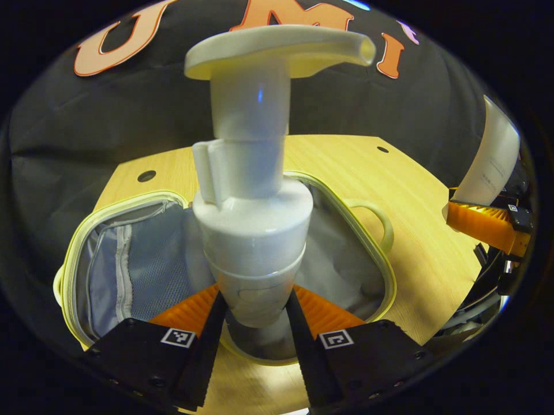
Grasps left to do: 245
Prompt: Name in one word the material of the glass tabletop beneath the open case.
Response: Wood

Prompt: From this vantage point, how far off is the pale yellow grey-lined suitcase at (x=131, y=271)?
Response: 18.6 centimetres

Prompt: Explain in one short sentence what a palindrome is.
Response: A palindrome is a word or phrase that reads the same forwards and backwards.

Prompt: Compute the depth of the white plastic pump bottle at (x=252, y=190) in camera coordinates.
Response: 7.1 centimetres

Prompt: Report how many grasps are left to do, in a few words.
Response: 245 grasps

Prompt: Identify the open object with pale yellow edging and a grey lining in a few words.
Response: An open suitcase

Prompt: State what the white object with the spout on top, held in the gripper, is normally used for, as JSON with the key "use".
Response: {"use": "dispensing liquid such as soap or lotion by pressing the pump"}

